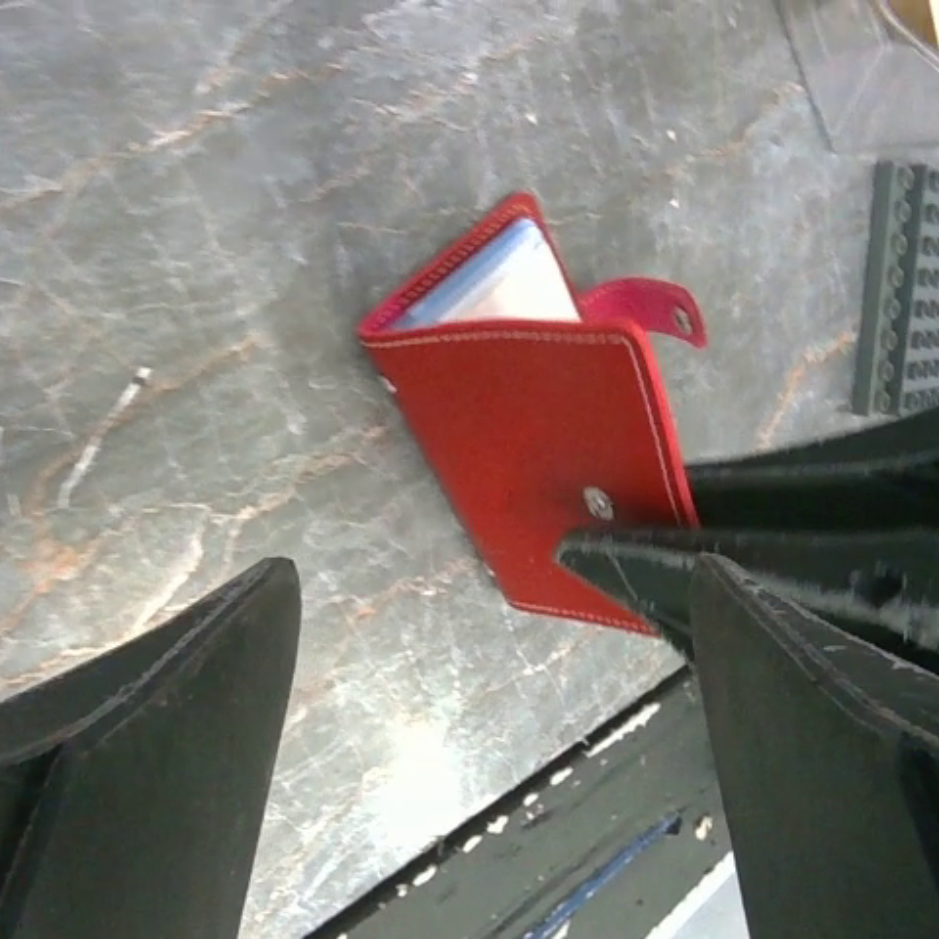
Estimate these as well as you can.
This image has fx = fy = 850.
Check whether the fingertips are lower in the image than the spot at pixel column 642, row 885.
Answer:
Nope.
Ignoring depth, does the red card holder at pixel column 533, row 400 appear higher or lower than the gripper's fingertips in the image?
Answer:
Higher.
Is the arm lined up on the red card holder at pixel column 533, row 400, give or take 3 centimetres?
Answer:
Yep.
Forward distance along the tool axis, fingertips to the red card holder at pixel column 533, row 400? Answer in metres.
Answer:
0.060 metres.
